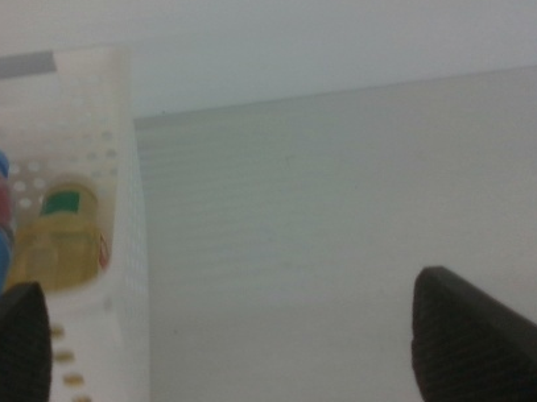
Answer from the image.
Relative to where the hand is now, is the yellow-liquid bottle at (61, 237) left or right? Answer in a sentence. I'm going with left.
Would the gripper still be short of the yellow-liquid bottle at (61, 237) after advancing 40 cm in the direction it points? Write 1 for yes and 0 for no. 0
